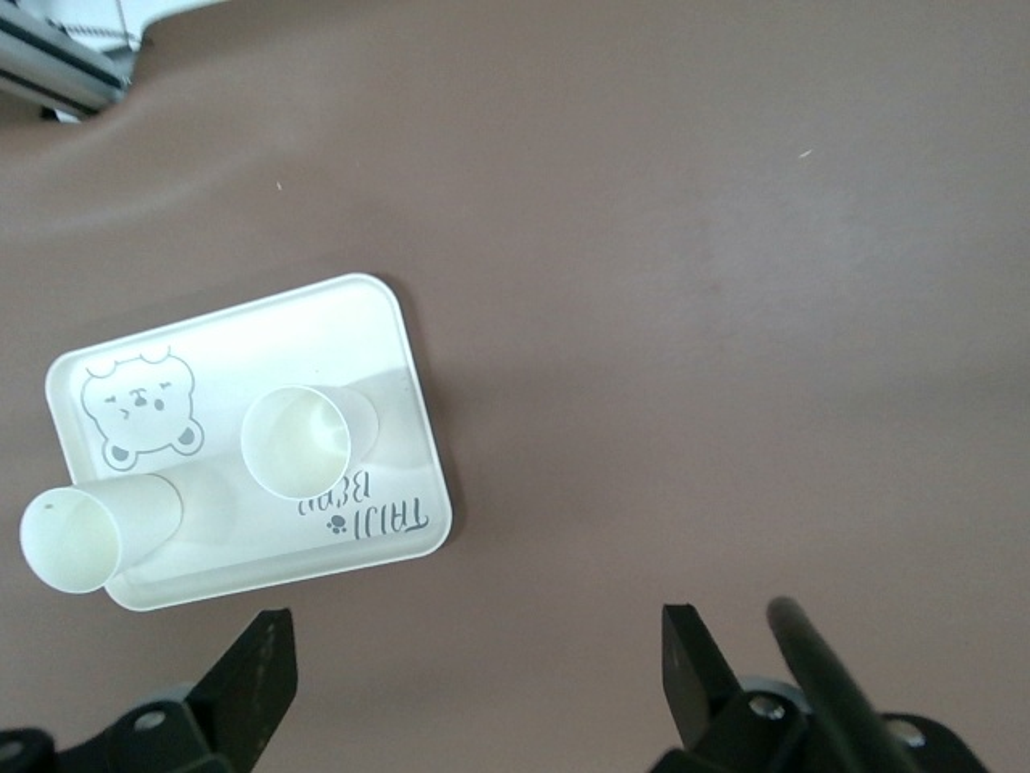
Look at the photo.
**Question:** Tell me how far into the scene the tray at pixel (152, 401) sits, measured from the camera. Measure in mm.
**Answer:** Roughly 508 mm.

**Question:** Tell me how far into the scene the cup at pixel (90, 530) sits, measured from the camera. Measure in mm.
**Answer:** Roughly 455 mm.

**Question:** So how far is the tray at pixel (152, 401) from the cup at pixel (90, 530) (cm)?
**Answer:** Best guess: 10.9 cm.

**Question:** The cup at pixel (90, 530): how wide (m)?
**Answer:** I'd put it at 0.071 m.

